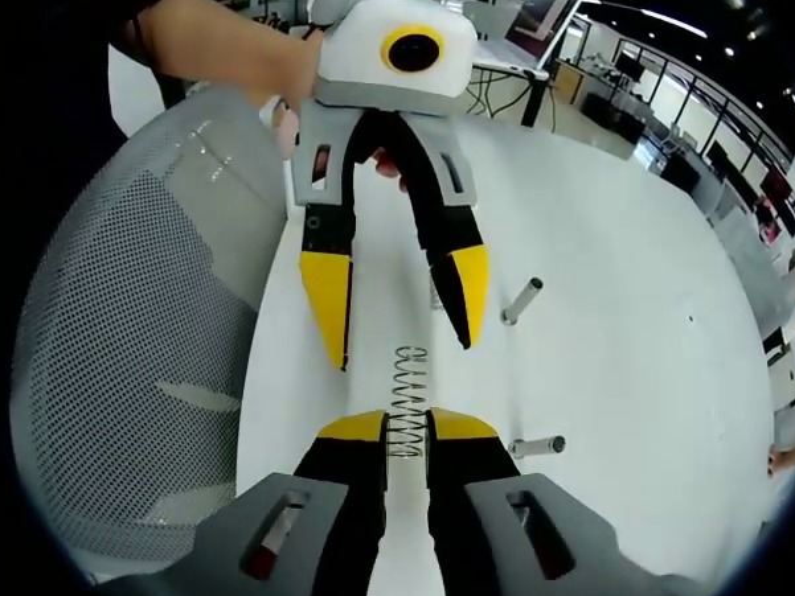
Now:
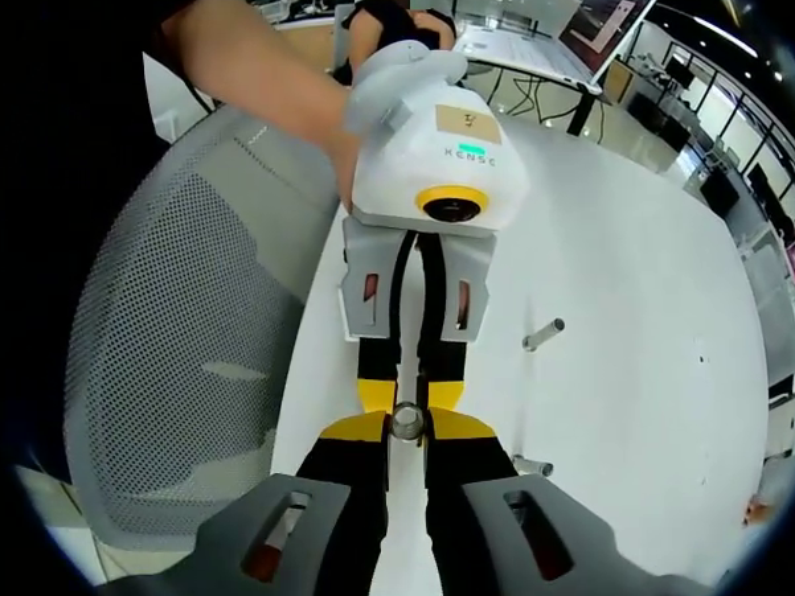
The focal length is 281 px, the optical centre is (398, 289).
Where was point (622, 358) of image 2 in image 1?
[610, 324]
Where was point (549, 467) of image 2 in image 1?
[560, 440]
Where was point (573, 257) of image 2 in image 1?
[539, 231]
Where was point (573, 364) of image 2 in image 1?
[559, 333]
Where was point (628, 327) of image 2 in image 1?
[610, 292]
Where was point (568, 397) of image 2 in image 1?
[561, 368]
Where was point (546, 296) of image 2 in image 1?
[518, 269]
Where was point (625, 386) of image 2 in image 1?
[619, 351]
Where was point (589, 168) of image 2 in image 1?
[545, 153]
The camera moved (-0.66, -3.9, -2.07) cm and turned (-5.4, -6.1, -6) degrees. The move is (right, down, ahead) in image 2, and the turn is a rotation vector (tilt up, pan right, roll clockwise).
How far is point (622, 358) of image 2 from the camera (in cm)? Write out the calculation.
In image 1: (610, 324)
Lens distortion: too large to triangulate
Depth by eye ≈ 24.1 cm
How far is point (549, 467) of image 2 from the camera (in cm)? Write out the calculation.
In image 1: (560, 440)
Lens distortion: too large to triangulate
Depth by eye ≈ 14.9 cm
